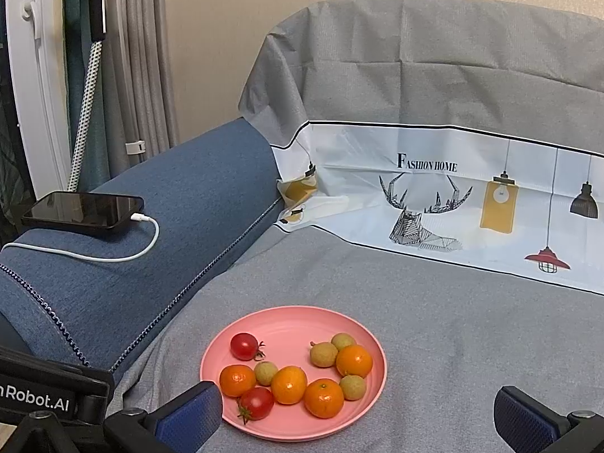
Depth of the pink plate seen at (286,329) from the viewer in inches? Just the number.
19.8
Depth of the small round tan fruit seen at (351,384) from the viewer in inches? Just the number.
16.4
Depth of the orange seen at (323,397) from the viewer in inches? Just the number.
15.4
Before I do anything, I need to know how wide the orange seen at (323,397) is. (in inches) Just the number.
1.5
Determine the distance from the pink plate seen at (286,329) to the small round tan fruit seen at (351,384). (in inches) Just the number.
5.0
